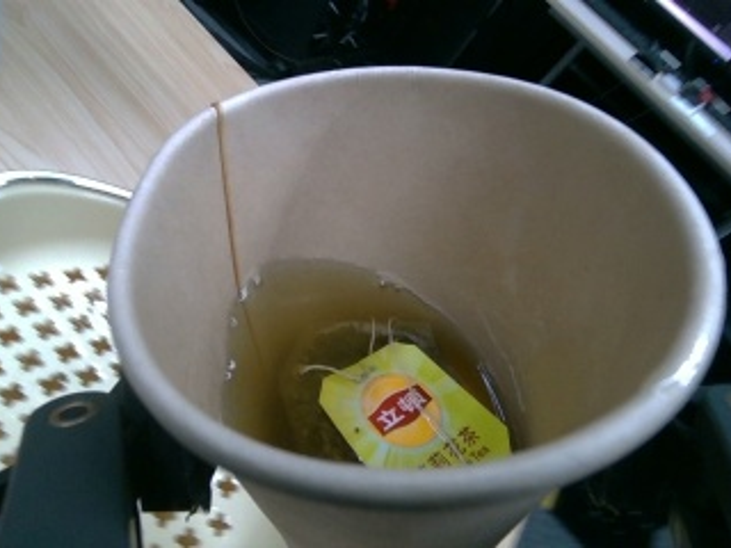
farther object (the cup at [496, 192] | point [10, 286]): Point [10, 286]
